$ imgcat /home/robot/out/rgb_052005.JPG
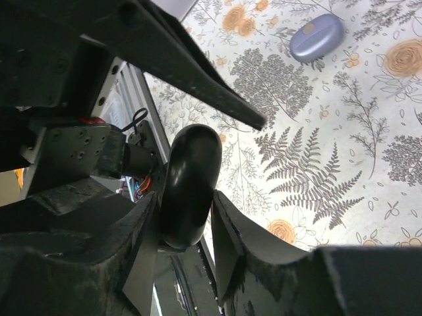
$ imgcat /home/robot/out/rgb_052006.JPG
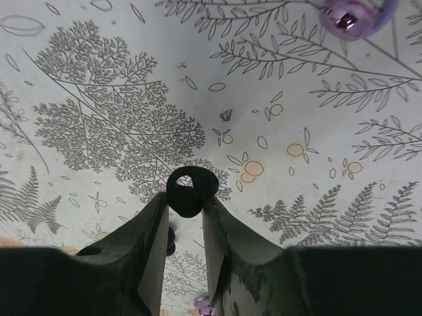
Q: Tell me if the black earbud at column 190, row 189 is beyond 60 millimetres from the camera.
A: yes
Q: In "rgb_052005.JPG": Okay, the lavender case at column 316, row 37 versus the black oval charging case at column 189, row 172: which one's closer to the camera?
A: the black oval charging case
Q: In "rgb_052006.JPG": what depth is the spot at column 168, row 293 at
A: roughly 262 millimetres
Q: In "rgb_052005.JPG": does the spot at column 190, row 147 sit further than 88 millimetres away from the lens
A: yes
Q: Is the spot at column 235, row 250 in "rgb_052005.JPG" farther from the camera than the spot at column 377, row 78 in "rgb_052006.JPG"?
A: no
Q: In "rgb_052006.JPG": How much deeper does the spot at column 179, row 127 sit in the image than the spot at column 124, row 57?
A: roughly 21 millimetres
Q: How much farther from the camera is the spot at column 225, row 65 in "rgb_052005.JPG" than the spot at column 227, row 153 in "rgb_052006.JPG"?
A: 328 millimetres
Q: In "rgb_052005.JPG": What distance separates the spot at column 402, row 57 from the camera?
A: roughly 317 millimetres
